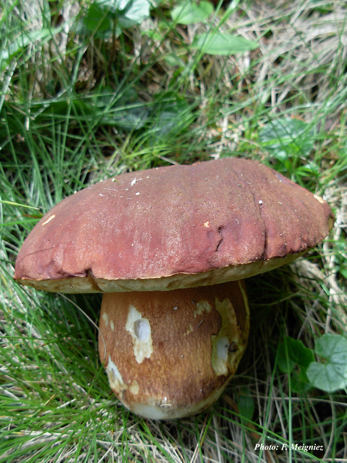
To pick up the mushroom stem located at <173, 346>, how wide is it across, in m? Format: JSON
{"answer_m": 0.082}
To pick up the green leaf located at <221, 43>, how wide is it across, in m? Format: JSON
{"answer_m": 0.017}
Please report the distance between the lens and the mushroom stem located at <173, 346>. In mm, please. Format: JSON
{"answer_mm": 208}
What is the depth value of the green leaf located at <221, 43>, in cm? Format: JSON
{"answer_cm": 31.4}
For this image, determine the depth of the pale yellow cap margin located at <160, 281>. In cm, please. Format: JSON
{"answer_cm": 17.4}
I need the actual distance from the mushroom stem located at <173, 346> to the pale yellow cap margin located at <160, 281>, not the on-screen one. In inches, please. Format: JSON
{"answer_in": 2.0}
